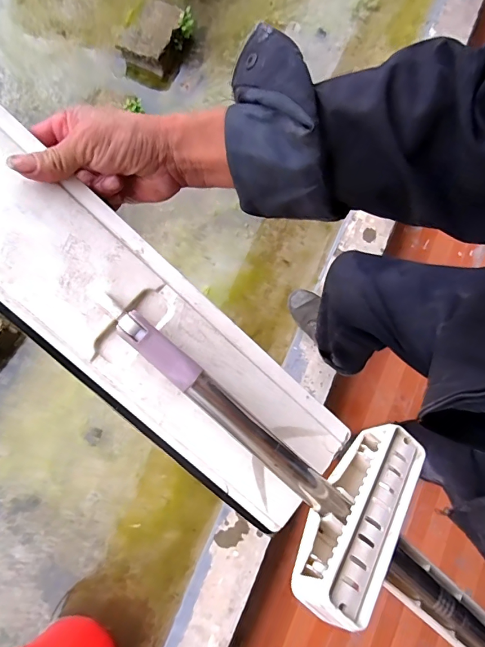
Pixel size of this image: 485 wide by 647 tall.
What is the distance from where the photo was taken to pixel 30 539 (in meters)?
1.204

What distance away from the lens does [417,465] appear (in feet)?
1.081

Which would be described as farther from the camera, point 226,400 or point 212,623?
point 212,623

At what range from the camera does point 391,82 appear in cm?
28.0

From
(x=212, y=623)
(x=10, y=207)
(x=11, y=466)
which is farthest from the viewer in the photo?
(x=11, y=466)

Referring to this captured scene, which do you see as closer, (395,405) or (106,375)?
(106,375)

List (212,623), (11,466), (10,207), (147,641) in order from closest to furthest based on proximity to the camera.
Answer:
(10,207)
(212,623)
(147,641)
(11,466)

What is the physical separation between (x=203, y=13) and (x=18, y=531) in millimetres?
1969

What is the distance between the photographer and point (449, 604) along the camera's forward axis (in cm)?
33.5

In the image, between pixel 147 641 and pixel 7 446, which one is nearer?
pixel 147 641

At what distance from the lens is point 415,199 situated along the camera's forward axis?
304mm

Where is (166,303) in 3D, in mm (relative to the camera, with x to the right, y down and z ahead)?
(-64, -16, 340)

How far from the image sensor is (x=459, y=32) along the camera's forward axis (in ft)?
4.621

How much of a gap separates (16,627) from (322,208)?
1.432 m

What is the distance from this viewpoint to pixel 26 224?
0.310m

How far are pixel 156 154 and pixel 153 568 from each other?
48.91 inches

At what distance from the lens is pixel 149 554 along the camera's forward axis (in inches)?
47.62

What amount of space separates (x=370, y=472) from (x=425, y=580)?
112 mm

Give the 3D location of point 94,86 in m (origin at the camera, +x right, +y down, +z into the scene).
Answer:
(-0.556, -0.889, 1.533)

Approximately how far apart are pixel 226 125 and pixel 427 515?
1.224 metres

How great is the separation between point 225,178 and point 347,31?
169.8 cm

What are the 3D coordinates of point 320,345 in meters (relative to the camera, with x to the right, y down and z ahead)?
(0.198, 0.057, 1.019)

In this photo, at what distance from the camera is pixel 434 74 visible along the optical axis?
0.265 meters
